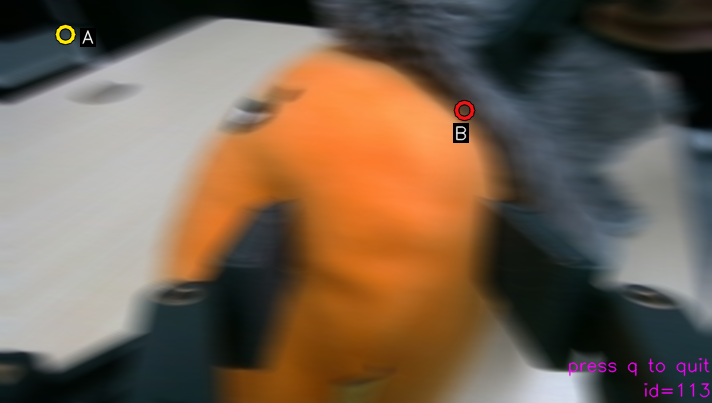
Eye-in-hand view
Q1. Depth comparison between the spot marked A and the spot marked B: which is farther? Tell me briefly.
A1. The farther one is the spot marked A.

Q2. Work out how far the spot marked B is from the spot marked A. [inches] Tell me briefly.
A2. Just about 83.8 in.

